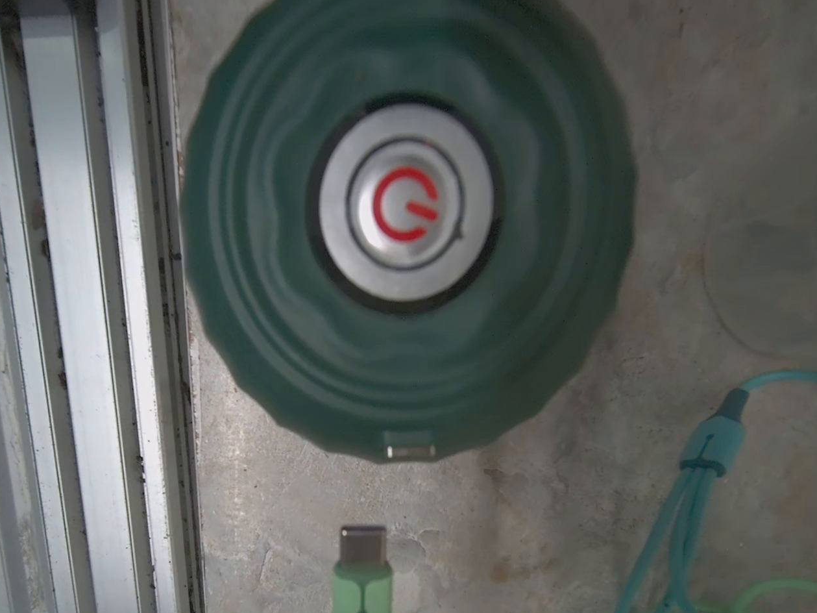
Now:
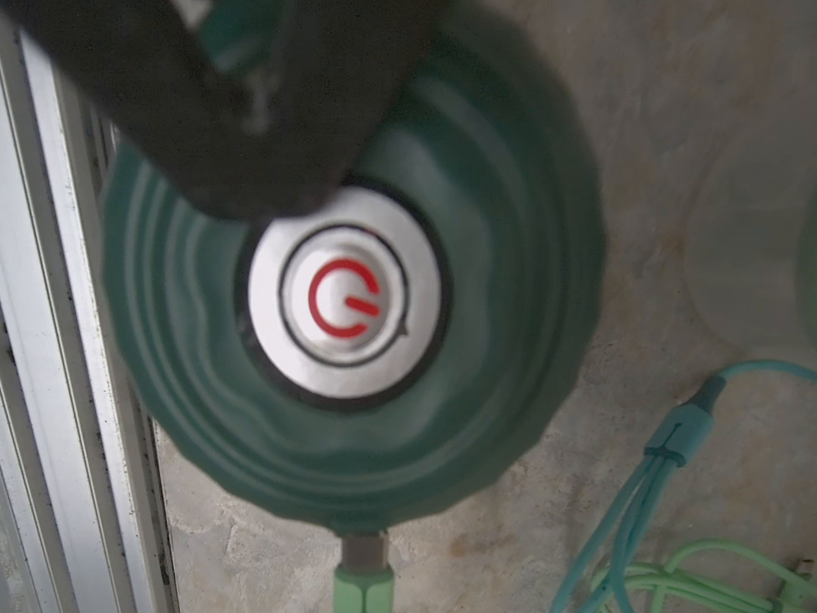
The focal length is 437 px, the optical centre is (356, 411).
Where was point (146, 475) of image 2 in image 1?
[181, 502]
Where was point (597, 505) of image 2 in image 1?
[642, 523]
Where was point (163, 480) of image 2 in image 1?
[199, 504]
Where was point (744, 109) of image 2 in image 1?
[744, 142]
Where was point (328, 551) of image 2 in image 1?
hidden
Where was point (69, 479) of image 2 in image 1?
[106, 502]
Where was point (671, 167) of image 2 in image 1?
[684, 193]
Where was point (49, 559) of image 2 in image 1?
[77, 589]
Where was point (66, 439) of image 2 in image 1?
[108, 460]
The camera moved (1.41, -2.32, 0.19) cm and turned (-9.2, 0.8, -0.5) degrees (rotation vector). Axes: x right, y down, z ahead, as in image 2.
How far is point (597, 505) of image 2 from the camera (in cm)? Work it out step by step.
Same point in image 1: (642, 523)
Lens distortion: small
Corrected for the turn = (642, 523) rotated by (9.2, -0.8, 0.5) degrees = (625, 452)
Shift in y = 452 - 505 = -53 px
Pixels from centre = 452 - 411 = 41 px
Depth = (focal length * move down - pixels from centre * move ahead) / shift = (437 * (-2.32) - 41 * 0.19) / (-53) = (-1013.84 - 7.79) / (-53) = -1021.63 / (-53) = 19.3 cm
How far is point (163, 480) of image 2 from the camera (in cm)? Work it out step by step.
Same point in image 1: (199, 504)
Lens distortion: small
Corrected for the turn = (199, 504) rotated by (9.2, -0.8, 0.5) degrees = (195, 431)
Shift in y = 431 - 480 = -49 px
Pixels from centre = 431 - 411 = 20 px
Depth = (focal length * move down - pixels from centre * move ahead) / shift = (437 * (-2.32) - 20 * 0.19) / (-49) = (-1013.84 - 3.8) / (-49) = -1017.64 / (-49) = 20.8 cm
